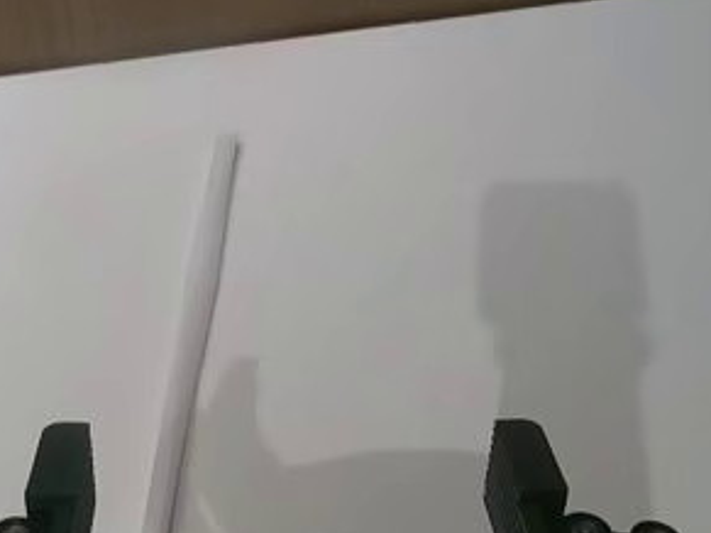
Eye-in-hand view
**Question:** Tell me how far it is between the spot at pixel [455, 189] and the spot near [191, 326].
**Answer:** 11.2 cm

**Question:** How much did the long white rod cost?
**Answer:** I can't tell its price from a photo.

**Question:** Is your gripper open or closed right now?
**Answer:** Open

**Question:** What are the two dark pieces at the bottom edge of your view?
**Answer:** They look like the fingers of my own gripper.

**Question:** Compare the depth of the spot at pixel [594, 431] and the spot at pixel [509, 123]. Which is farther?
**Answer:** The spot at pixel [509, 123]

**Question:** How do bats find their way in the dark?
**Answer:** Many bats make high-pitched calls and listen for the echoes.

